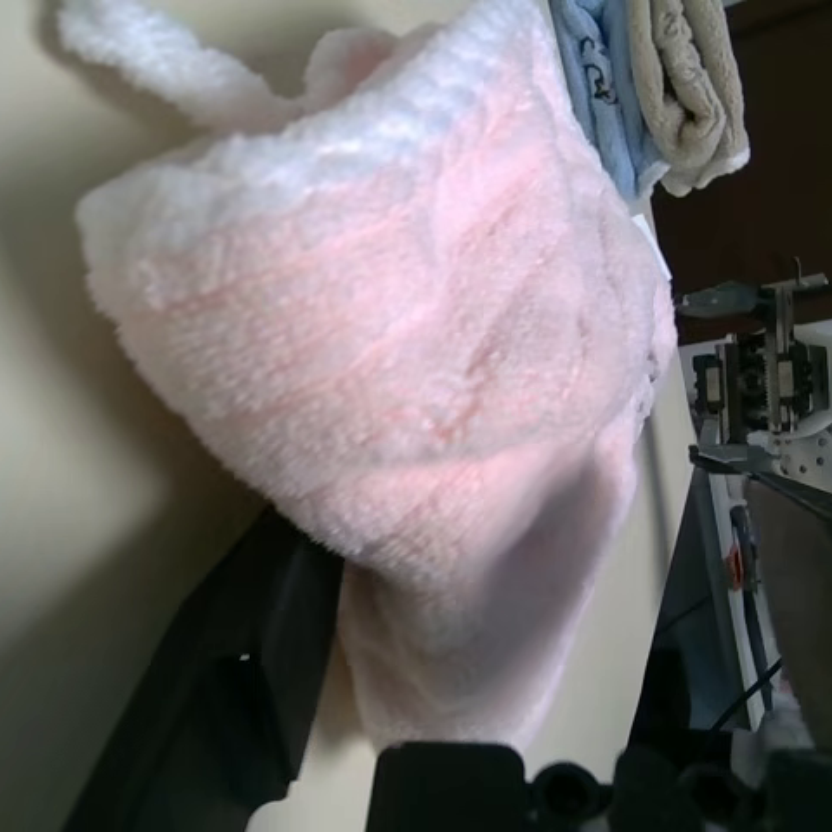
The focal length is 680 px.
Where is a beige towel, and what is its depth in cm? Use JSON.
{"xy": [685, 68], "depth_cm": 40.4}
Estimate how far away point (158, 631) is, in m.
0.10
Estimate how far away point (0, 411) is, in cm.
8.0
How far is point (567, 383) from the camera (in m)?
0.10
